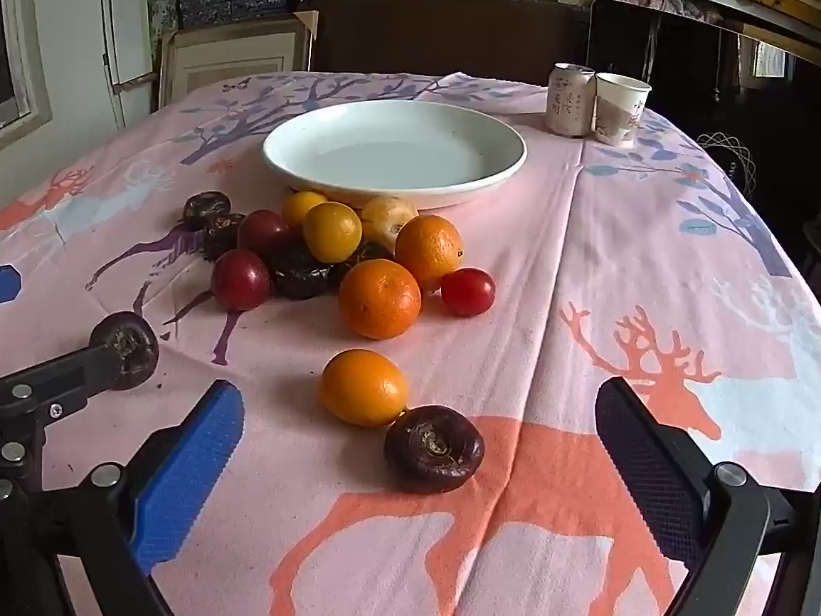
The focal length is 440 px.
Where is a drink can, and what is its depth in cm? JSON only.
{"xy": [570, 81], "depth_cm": 49.6}
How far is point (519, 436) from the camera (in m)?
0.192
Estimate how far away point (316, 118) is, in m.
0.476
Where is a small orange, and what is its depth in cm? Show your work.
Location: (380, 300)
Endpoints: (350, 270), (407, 327)
Span in pixels = √((407 - 350)² + (327 - 270)²) = 81 px
Actual span ≈ 4.3 cm
Distance = focal length · actual span / span in pixels = 440 · 4.3 / 81 = 23.4 cm
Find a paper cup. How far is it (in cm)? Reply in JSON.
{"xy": [622, 97], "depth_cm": 46.6}
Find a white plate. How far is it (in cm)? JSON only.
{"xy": [436, 154], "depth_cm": 45.3}
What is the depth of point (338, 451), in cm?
18.3
